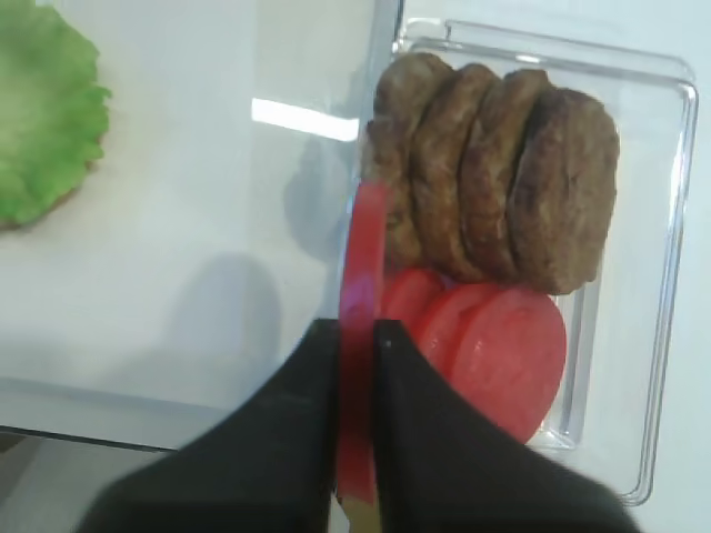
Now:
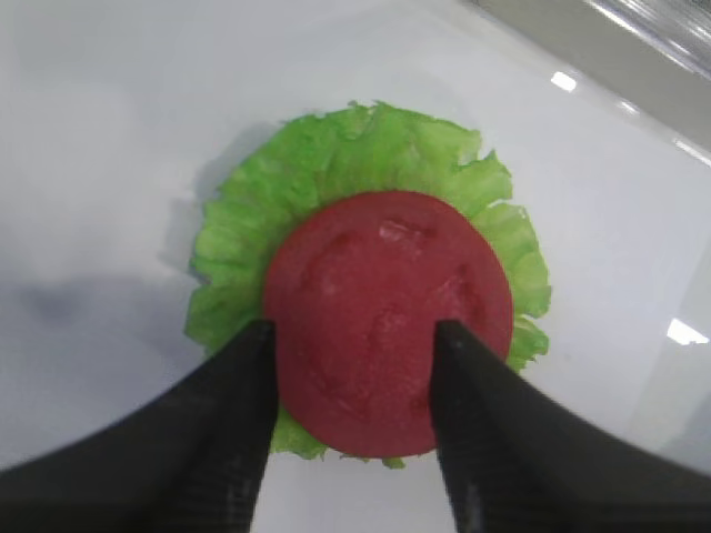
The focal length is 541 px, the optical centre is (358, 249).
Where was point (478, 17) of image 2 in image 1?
out of view
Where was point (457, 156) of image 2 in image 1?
out of view
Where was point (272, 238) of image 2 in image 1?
out of view
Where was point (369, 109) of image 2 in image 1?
out of view
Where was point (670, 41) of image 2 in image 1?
out of view
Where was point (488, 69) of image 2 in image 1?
out of view
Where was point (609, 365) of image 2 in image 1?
[217, 130]
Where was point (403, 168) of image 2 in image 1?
out of view
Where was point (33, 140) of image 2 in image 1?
out of view
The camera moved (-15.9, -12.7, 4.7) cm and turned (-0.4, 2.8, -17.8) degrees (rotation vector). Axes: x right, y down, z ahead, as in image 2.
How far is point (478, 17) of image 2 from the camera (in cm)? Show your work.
In image 1: out of view, so can't triangulate
Depth by eye ≈ 20.2 cm
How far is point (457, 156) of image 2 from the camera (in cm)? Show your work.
In image 1: out of view, so can't triangulate
Depth by eye ≈ 17.5 cm
